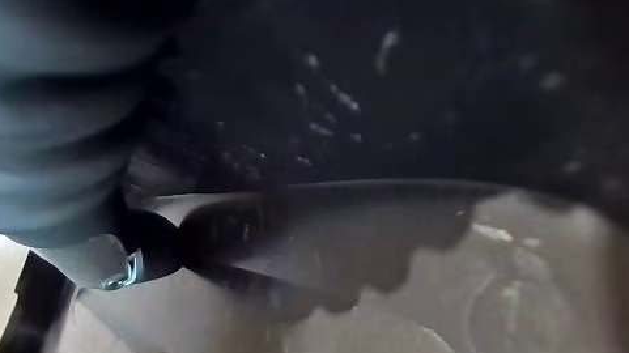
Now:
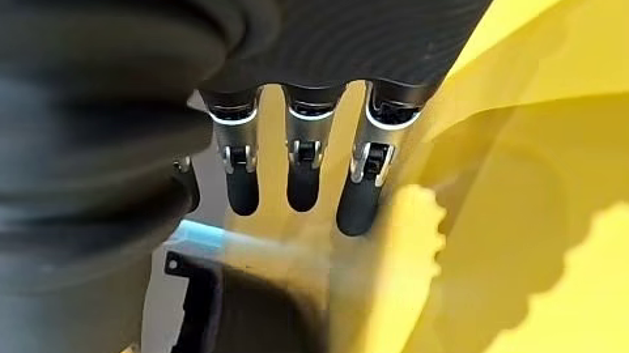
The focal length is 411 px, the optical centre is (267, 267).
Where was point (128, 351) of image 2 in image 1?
on the gripper
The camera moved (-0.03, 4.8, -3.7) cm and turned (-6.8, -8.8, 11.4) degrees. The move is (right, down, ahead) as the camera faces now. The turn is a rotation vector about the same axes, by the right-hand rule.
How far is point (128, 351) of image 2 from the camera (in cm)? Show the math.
In image 1: it moves with the camera, so can't triangulate
Estimated depth: about 8.4 cm
